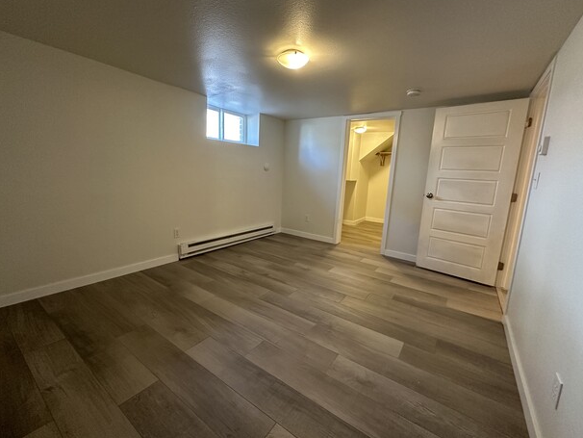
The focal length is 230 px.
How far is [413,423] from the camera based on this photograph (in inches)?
46.0

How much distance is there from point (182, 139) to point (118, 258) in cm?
154

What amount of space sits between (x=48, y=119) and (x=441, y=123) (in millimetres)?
3985

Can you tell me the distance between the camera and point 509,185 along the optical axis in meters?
2.49

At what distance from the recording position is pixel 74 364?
4.75 feet

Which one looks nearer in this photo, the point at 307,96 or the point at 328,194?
the point at 307,96

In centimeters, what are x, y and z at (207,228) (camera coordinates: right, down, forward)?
(-121, 13, 342)

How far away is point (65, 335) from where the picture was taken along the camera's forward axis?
168 cm

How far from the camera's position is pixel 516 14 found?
4.15ft

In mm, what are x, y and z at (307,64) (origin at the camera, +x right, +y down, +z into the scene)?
(142, -1357, 2010)

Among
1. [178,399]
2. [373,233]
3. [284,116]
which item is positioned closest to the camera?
[178,399]

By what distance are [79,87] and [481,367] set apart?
3.84m

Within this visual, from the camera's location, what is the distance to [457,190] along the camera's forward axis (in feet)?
9.16

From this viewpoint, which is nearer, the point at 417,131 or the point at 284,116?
the point at 417,131

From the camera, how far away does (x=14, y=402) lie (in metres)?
1.21

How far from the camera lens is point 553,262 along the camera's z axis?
1.22 metres

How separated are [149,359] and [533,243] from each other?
261 centimetres

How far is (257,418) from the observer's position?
3.84 feet

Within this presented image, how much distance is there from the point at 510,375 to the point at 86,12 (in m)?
3.51

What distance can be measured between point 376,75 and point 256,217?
2802mm

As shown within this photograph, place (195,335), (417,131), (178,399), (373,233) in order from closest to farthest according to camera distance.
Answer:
(178,399)
(195,335)
(417,131)
(373,233)

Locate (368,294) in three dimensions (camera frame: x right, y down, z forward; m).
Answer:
(0.79, 0.76, 2.40)
